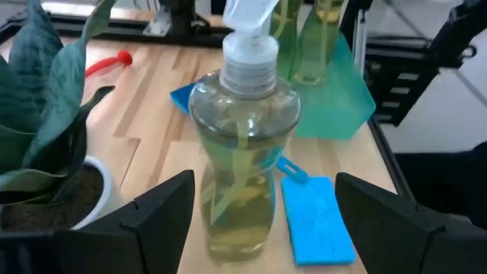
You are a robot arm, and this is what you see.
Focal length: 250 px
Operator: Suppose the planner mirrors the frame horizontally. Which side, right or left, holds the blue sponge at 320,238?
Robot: left
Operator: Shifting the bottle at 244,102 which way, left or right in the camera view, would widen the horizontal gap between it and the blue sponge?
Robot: left
